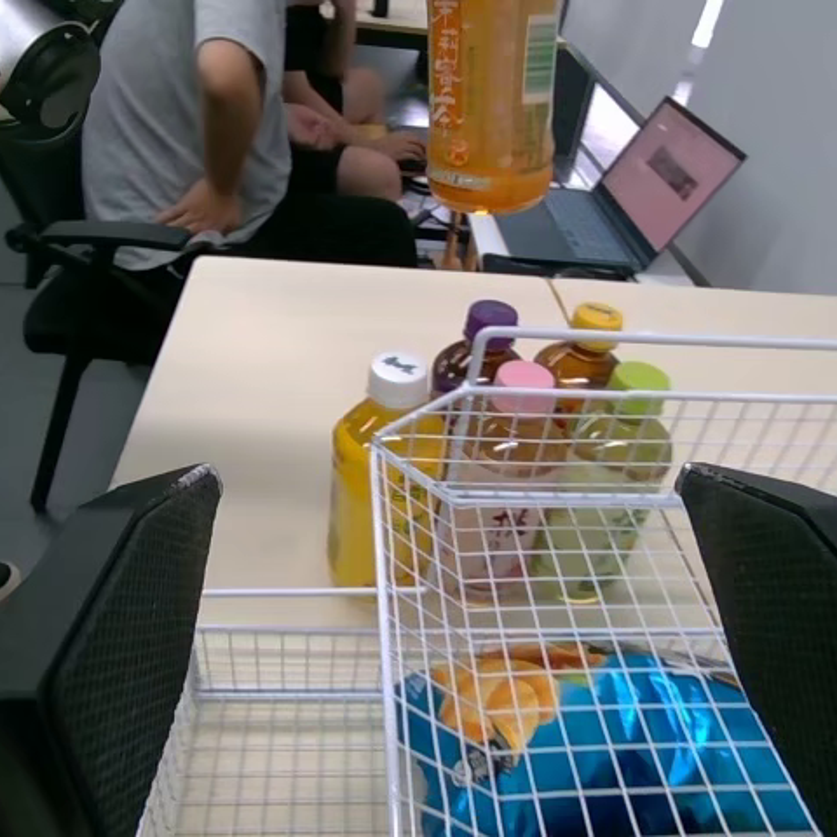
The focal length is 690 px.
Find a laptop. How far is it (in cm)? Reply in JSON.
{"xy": [614, 227], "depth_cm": 132.0}
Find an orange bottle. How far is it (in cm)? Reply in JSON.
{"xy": [494, 47], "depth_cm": 28.5}
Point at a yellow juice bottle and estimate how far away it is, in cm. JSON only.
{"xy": [396, 375], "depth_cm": 36.2}
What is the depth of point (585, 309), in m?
0.42
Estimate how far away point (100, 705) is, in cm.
6.4
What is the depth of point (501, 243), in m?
1.22
